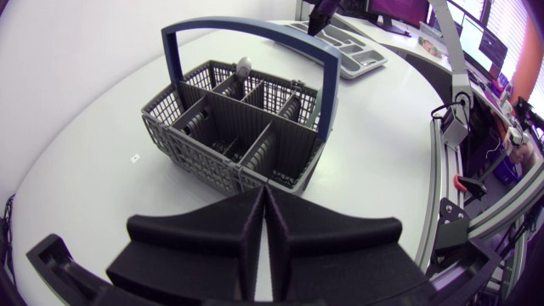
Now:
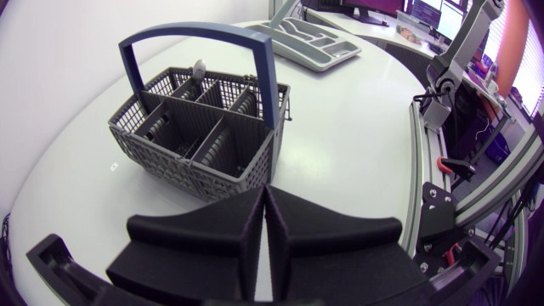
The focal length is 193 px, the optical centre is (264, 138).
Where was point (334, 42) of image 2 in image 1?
[362, 50]
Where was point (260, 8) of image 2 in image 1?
[286, 8]
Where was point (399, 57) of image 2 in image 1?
[420, 69]
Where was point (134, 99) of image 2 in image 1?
[171, 89]
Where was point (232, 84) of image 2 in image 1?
[278, 87]
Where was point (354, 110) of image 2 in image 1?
[381, 121]
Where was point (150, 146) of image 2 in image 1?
[192, 143]
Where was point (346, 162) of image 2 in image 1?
[372, 172]
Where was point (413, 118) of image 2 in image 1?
[434, 134]
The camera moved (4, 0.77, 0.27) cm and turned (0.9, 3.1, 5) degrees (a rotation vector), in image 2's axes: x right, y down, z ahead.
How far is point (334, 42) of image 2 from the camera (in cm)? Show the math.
Match in image 1: (362, 50)
Lens distortion: too large to triangulate
Depth by eye: about 58.1 cm
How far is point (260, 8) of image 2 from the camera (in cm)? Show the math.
Match in image 1: (286, 8)
Lens distortion: too large to triangulate
Depth by eye: about 111.5 cm
